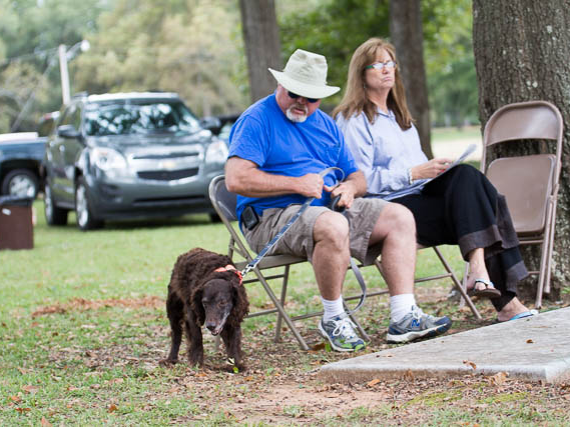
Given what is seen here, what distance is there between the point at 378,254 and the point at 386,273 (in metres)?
0.33

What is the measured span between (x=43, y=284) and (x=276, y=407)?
852cm

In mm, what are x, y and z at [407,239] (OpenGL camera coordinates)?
(669, -143, -9113)

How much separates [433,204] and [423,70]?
2168 centimetres

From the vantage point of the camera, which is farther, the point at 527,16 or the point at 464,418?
the point at 527,16

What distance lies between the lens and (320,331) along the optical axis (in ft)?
30.3

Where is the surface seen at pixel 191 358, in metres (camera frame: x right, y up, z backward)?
(-0.48, -0.75, -8.58)

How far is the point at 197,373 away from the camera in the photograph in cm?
834

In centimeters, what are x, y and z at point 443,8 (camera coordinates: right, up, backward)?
(465, 603, -4889)

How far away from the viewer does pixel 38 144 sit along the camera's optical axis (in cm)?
3803

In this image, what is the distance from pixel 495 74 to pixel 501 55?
19 cm

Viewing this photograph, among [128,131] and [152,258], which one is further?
[128,131]

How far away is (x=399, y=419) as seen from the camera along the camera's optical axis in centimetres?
630

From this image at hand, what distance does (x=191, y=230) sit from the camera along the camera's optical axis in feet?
76.3

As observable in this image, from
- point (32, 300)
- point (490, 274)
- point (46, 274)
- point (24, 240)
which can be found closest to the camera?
point (490, 274)

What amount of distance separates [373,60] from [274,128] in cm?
130

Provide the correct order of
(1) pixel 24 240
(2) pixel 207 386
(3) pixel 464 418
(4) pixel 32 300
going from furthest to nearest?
(1) pixel 24 240
(4) pixel 32 300
(2) pixel 207 386
(3) pixel 464 418

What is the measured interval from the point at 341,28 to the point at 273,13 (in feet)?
63.2

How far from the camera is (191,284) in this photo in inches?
328

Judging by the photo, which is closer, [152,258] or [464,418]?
[464,418]

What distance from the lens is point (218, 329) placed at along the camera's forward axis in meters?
7.99

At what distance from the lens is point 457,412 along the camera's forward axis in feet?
20.6

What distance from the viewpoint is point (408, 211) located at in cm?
918
